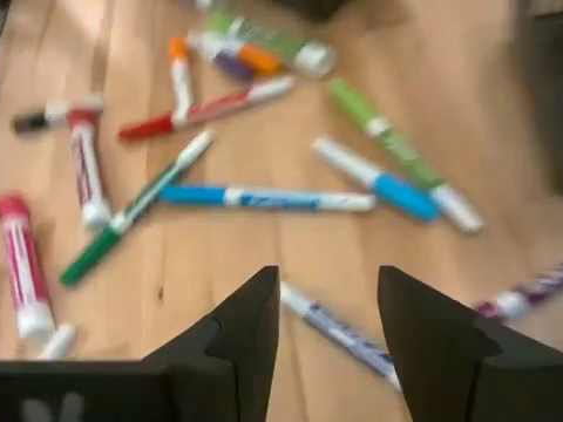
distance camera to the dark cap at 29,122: 32.9cm
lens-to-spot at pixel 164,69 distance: 32.3cm
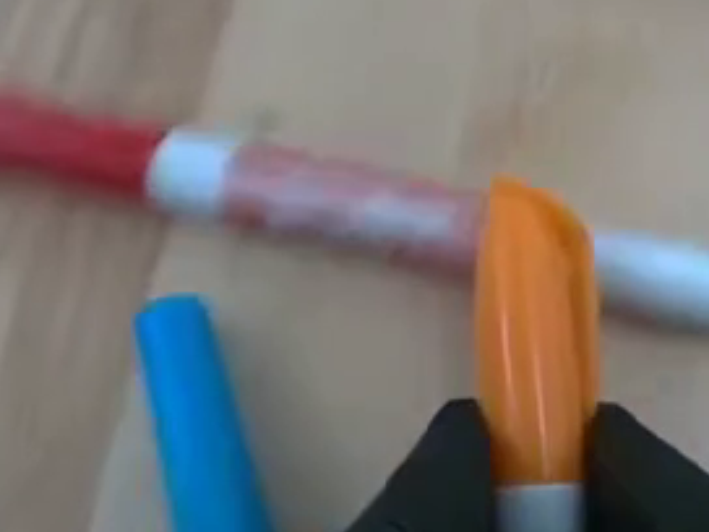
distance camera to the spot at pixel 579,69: 13.3cm
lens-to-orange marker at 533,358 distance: 9.4cm
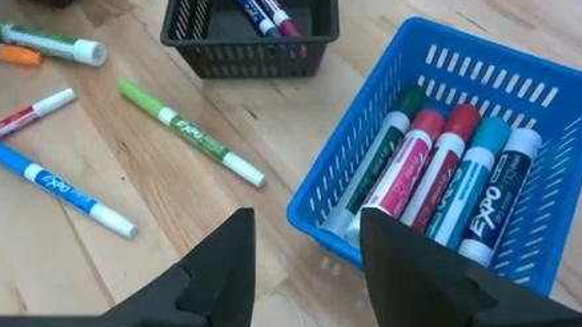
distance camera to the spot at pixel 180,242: 25.9cm
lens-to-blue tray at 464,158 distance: 26.2cm
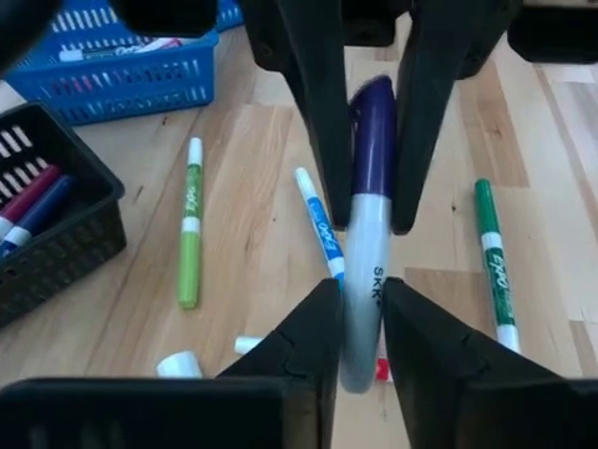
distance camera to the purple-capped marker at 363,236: 10.4cm
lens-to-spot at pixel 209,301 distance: 23.1cm
